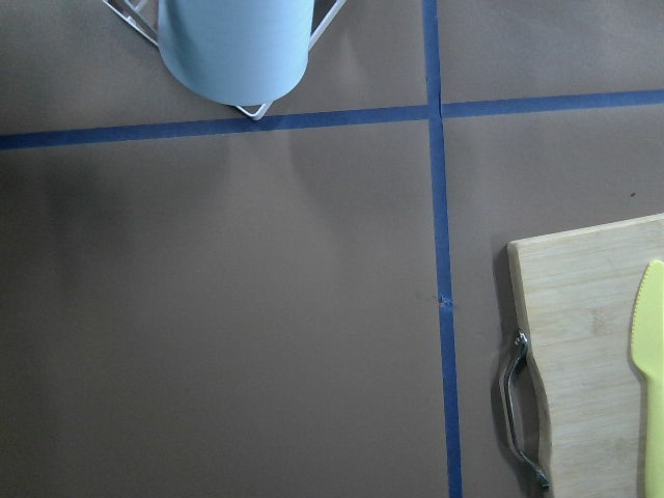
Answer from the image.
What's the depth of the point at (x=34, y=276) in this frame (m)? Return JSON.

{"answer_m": 0.328}

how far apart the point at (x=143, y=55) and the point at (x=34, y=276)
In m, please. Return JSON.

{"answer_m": 0.167}

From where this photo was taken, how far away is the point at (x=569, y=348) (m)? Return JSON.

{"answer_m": 0.329}

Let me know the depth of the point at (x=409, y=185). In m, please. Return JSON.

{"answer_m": 0.332}

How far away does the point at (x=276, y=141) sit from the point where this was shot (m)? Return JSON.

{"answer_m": 0.328}

